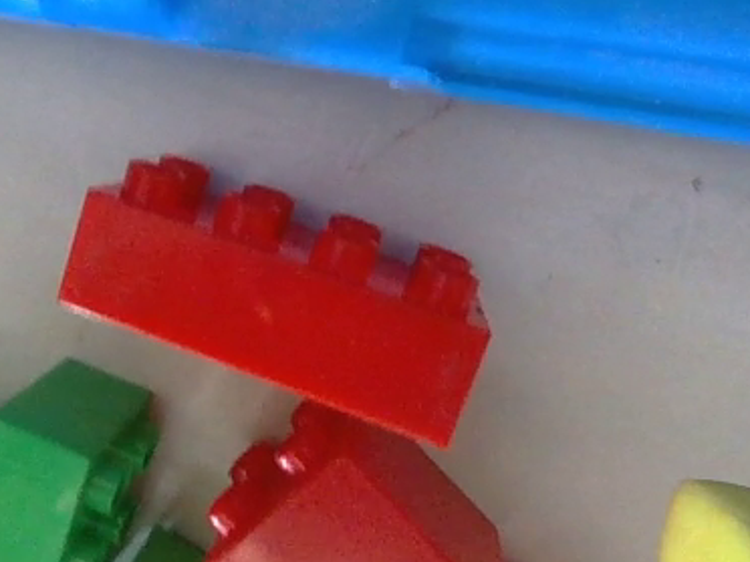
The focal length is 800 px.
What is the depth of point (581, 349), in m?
0.139
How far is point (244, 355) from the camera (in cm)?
11.9
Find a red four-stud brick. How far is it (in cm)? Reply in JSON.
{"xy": [273, 295], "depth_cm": 11.7}
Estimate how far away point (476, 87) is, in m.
0.102
